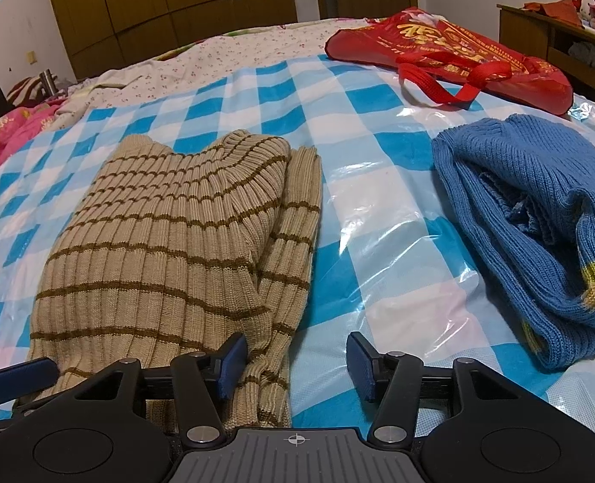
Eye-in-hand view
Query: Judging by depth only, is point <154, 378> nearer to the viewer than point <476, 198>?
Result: yes
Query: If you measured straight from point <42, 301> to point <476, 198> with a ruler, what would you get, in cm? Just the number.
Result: 28.3
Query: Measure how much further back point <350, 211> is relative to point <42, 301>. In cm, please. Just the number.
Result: 7.3
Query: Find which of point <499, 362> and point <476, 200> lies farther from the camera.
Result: point <476, 200>
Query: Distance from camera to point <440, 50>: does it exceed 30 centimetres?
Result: yes
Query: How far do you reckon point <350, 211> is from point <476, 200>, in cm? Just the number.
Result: 8.7
